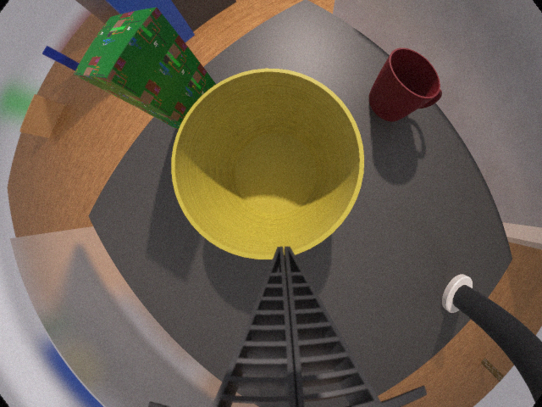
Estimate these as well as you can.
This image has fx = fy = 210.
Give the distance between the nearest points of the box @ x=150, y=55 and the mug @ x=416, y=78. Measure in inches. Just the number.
10.1
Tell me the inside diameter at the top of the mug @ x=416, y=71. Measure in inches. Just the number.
3.3
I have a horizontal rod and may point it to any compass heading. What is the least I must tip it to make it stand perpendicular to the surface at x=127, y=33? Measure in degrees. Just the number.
90
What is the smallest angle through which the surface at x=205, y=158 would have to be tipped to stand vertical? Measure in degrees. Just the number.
12
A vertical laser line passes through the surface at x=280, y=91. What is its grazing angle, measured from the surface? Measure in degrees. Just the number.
8
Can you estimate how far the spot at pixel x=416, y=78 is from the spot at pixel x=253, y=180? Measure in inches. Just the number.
13.6
